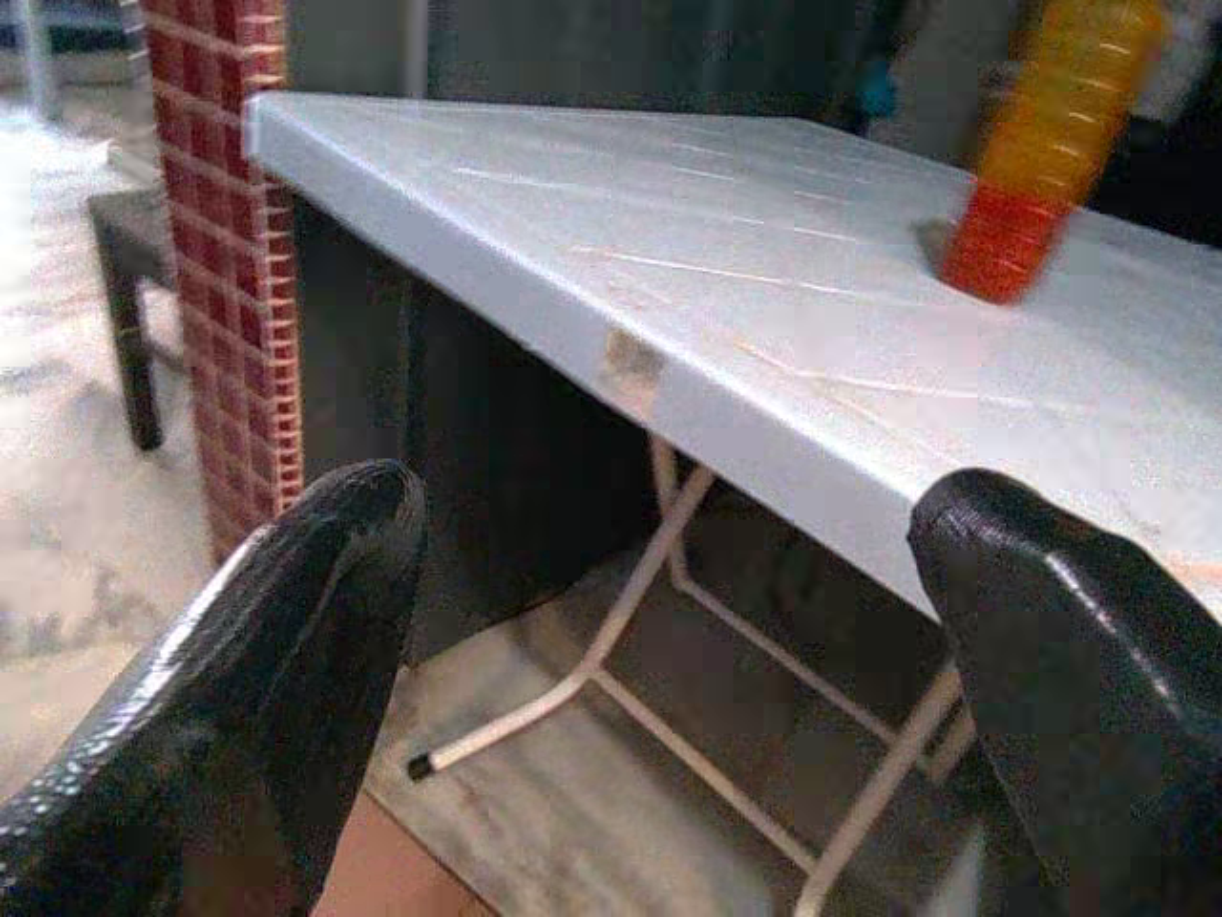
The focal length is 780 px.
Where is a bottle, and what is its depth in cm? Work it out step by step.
Position in the image: (1049, 144)
Edges: (992, 115), (1104, 165)
Apparent size = √((1104 - 992)² + (165 - 115)²) = 123 px
Actual size ≈ 6.4 cm
Depth = focal length · actual size / apparent size = 780 · 6.4 / 123 = 40.6 cm
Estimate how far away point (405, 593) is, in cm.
9.1
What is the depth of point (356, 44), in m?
0.558
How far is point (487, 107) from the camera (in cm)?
62.3
